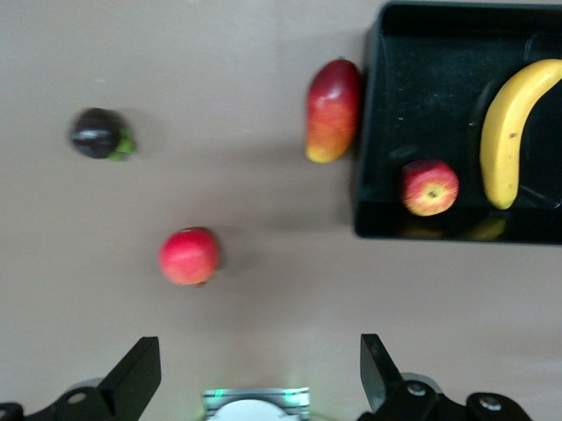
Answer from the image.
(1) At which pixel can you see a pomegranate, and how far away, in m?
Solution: (190, 255), 0.457 m
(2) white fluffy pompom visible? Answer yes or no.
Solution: no
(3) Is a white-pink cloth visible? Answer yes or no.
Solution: no
